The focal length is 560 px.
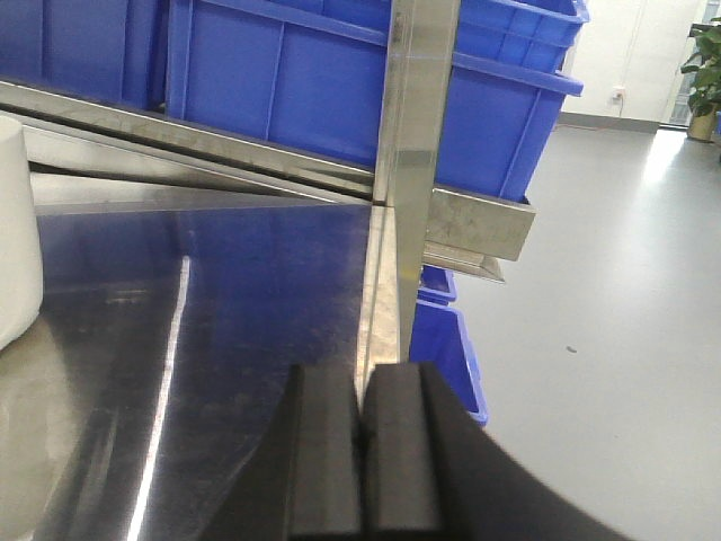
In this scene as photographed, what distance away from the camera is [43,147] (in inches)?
24.08

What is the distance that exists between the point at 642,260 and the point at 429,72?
2827 millimetres

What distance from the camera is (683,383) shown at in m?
2.010

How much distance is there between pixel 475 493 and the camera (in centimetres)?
7.3

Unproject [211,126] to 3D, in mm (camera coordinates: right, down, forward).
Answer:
(-169, -143, 637)

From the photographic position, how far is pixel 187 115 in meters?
0.632

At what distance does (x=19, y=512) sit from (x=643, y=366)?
2.237 metres

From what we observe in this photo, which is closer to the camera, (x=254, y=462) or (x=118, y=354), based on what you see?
(x=254, y=462)

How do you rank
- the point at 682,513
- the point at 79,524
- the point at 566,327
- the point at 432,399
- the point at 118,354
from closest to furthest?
the point at 432,399 → the point at 79,524 → the point at 118,354 → the point at 682,513 → the point at 566,327

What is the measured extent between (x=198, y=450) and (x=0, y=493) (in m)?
0.081

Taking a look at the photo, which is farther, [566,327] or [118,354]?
[566,327]

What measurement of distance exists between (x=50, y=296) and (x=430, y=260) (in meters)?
0.423

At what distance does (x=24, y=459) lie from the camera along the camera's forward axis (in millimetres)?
258

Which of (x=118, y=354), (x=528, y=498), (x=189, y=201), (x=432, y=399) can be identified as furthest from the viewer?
(x=189, y=201)

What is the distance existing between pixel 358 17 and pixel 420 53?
96mm

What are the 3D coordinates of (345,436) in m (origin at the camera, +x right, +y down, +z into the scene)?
(-0.002, 0.030, 0.092)

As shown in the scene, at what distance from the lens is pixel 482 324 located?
225.2cm

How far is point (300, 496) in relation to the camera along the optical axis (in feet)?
0.261

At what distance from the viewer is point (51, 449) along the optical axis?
26.5 cm

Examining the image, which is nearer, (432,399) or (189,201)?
(432,399)

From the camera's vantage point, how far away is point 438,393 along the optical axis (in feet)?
0.334

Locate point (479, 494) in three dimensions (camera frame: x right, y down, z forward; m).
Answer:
(0.015, 0.031, 0.073)

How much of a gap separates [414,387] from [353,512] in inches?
1.22
